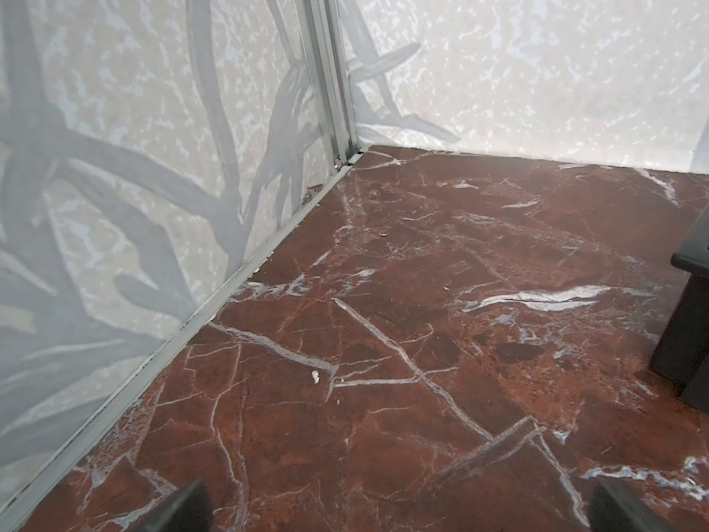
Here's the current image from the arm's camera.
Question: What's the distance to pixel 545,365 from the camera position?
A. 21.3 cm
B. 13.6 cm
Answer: A

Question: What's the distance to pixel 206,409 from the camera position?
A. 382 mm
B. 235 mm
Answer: B

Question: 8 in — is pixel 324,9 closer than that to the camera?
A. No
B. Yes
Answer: A

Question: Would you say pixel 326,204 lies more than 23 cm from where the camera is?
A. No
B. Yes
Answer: B

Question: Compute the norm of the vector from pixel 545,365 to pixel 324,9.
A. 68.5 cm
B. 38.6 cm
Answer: B

